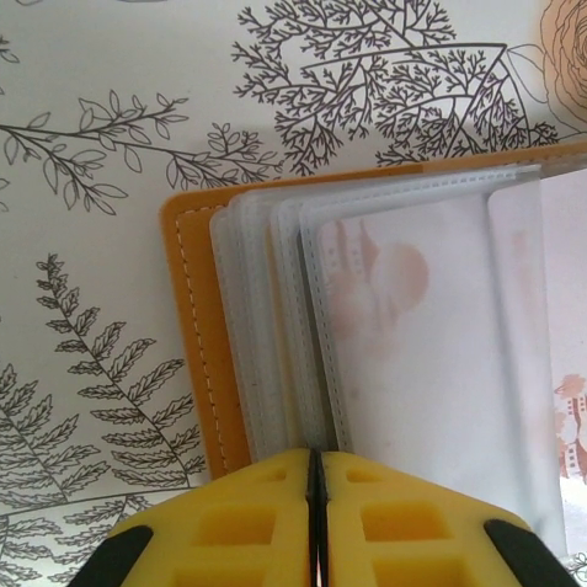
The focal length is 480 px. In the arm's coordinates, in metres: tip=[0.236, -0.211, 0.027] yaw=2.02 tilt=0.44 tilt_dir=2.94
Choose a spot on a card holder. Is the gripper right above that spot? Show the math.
Card holder: pixel (191, 334)
Where the gripper would land: (296, 437)
Error right in the image ≈ -0.022 m
Error up in the image ≈ 0.025 m
Image right, in the arm's axes = (cos(yaw), sin(yaw)) = (cos(2.02), sin(2.02)) = (-0.434, 0.901)
Image up, in the arm's axes = (-sin(yaw), cos(yaw)) = (-0.901, -0.434)
Move = error right × image right + error up × image up = -0.022 × (-0.434, 0.901) + 0.025 × (-0.901, -0.434) = (-0.013, -0.031) m
Goal = tip + move = (0.236, -0.211) + (-0.013, -0.031) = (0.223, -0.242) m
Length of the move = √((-0.013)² + (-0.031)²) = 0.034 m
Lined up (within 0.02 m)? 0.034 ≥ 0.02, so no
